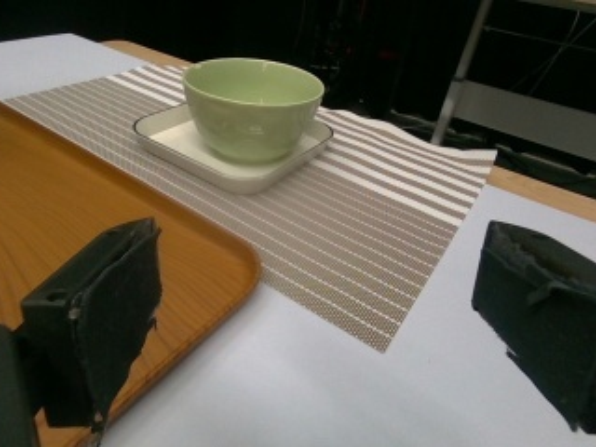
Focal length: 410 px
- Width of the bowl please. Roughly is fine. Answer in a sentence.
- The real width of the bowl is roughly 0.10 m.
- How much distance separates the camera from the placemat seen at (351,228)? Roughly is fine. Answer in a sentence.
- Seen from the camera, the placemat seen at (351,228) lies at a depth of 0.30 m.
